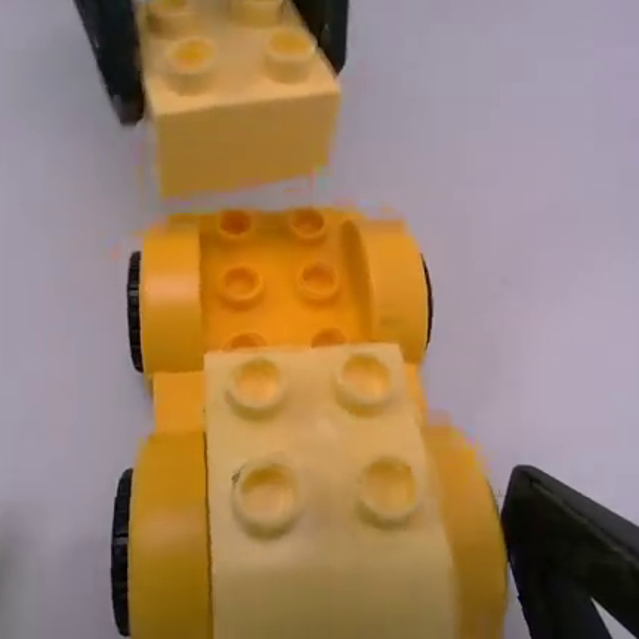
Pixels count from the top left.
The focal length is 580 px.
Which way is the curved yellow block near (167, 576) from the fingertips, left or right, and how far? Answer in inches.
left 0.4
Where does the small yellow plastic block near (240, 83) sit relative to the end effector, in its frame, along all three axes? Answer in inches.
left 0.0, then up 2.4, then forward 1.3
